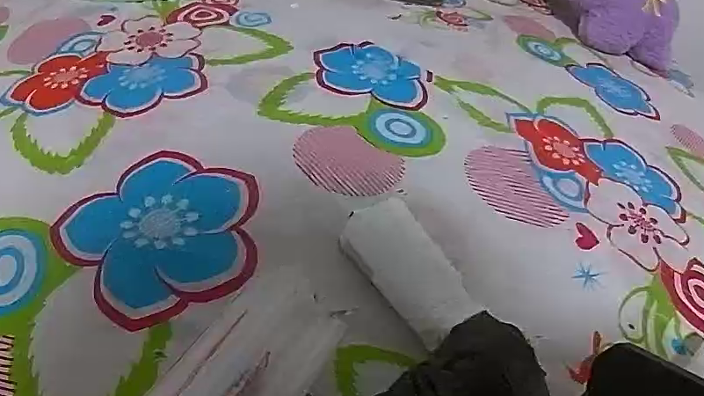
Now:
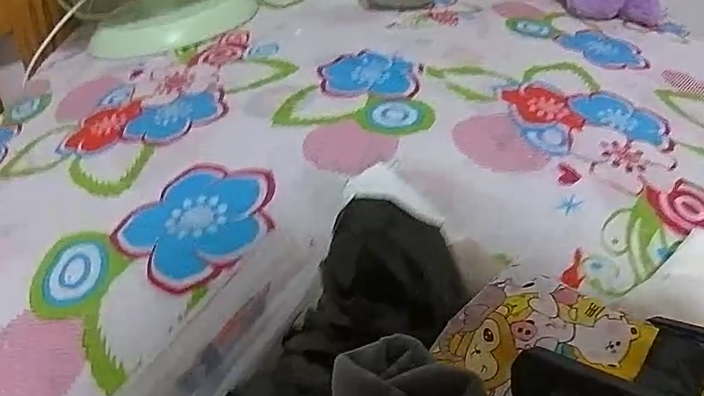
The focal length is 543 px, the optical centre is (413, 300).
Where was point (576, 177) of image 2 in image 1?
[593, 241]
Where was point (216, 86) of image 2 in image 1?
[195, 53]
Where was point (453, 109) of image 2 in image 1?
[464, 133]
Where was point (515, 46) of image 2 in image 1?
[527, 68]
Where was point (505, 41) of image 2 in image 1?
[517, 61]
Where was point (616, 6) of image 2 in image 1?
[629, 43]
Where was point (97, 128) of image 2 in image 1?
[52, 79]
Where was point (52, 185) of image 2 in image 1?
out of view
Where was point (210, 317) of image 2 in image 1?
[183, 392]
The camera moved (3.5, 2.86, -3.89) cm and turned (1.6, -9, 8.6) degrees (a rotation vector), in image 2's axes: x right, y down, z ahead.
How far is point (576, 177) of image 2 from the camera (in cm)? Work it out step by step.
Same point in image 1: (593, 241)
Lens distortion: too large to triangulate
Depth ≈ 28.0 cm
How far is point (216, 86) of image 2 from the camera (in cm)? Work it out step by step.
Same point in image 1: (195, 53)
Lens distortion: too large to triangulate
Depth ≈ 34.6 cm
